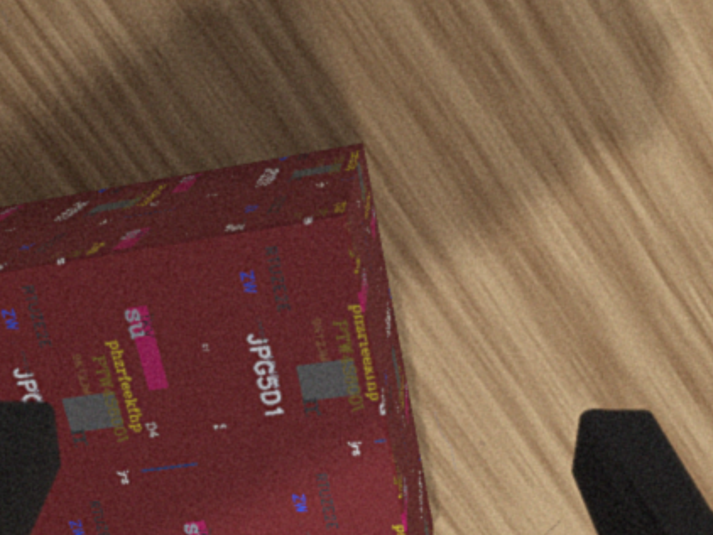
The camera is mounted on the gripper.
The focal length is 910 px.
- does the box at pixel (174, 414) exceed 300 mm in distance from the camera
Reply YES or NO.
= NO
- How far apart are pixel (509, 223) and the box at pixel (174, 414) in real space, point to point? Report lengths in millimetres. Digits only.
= 120
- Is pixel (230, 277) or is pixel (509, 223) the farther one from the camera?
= pixel (509, 223)
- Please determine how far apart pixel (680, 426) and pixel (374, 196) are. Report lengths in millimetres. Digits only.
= 124
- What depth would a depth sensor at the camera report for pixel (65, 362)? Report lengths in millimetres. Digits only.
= 213
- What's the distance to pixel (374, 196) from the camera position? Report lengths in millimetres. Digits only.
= 278
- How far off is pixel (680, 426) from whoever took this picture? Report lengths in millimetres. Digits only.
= 297
